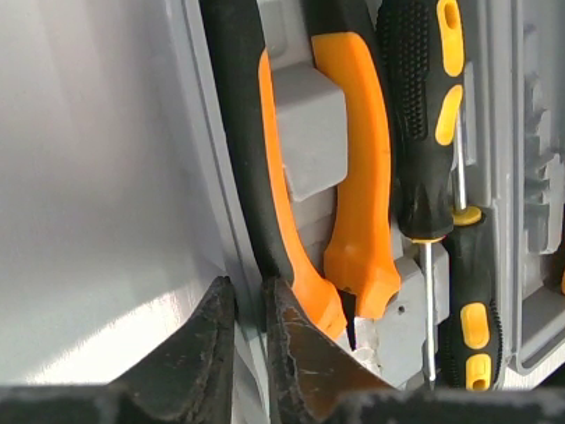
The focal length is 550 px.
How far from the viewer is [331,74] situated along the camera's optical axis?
0.520ft

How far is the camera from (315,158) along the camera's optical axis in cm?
15.7

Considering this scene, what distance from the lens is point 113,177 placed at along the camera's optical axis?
0.452 ft

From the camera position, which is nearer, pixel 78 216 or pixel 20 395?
pixel 20 395

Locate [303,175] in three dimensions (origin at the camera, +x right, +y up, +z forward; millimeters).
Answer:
(6, 11, 156)

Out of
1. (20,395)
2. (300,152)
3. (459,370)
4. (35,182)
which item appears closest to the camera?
(20,395)

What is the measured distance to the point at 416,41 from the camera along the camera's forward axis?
15.6 centimetres

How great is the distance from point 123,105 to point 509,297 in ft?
0.59

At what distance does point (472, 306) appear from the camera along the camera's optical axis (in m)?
0.21

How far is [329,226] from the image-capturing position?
179 millimetres

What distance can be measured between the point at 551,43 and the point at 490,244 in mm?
94

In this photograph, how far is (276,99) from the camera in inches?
5.84

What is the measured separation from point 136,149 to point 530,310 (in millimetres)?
216

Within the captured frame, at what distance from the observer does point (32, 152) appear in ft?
0.41

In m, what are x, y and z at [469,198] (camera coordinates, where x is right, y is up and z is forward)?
(0.070, 0.005, 0.207)

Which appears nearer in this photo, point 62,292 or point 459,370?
point 62,292

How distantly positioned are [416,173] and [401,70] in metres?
0.03
